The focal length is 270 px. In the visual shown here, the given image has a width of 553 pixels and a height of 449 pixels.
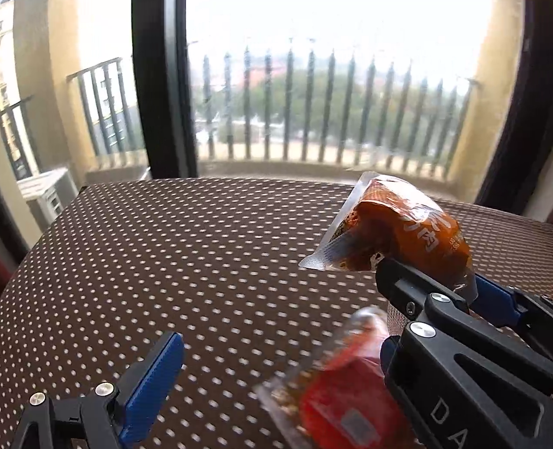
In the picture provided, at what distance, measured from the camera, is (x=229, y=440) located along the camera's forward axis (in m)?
0.13

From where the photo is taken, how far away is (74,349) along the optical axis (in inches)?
6.58

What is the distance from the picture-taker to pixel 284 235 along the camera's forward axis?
0.30 m

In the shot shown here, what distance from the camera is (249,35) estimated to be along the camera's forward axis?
0.39 metres

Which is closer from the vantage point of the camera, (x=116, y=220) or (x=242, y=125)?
(x=116, y=220)

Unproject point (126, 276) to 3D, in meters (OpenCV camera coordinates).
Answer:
(-0.152, 0.048, 0.239)

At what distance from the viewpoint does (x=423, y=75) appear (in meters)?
0.41

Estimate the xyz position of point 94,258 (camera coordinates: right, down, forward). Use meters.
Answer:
(-0.212, 0.031, 0.260)

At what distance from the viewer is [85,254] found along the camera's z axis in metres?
0.27

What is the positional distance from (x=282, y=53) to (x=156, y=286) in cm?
43.1

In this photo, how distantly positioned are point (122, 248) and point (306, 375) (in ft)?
0.79

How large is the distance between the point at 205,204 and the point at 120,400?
0.30 metres

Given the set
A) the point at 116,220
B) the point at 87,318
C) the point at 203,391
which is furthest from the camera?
the point at 116,220

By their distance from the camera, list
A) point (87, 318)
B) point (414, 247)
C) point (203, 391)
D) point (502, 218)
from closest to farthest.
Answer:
1. point (414, 247)
2. point (203, 391)
3. point (87, 318)
4. point (502, 218)

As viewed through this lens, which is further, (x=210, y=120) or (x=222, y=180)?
(x=210, y=120)

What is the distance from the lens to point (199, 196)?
361 millimetres

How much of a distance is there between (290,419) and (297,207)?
0.25 metres

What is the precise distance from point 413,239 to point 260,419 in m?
0.14

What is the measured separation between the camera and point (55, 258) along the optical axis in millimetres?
257

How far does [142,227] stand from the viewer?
1.000 feet

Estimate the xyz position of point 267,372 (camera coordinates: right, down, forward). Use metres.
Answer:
(-0.007, 0.105, 0.171)

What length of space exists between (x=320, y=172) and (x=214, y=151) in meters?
0.23

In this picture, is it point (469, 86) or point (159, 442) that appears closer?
point (159, 442)
